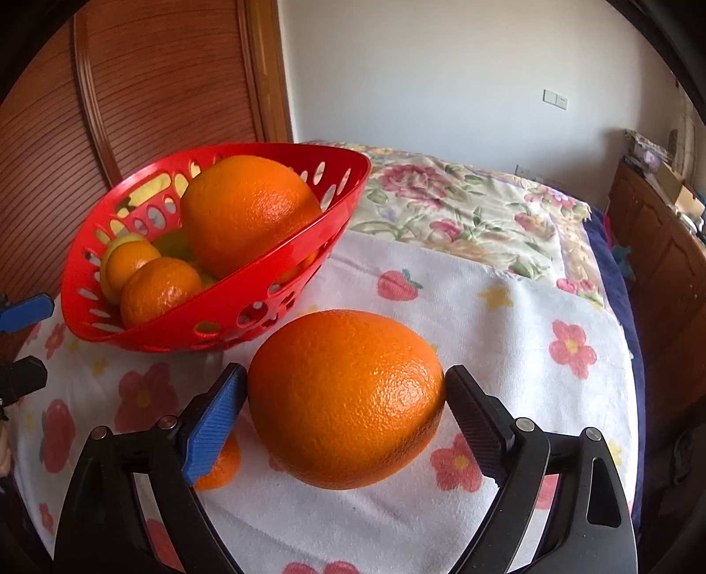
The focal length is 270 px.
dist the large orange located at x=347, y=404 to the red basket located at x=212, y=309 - 5.5 centimetres
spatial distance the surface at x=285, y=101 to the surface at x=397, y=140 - 95.4 centimetres
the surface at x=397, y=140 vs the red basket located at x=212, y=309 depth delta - 165.9 centimetres
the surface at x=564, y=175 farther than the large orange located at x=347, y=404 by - 120.5 centimetres
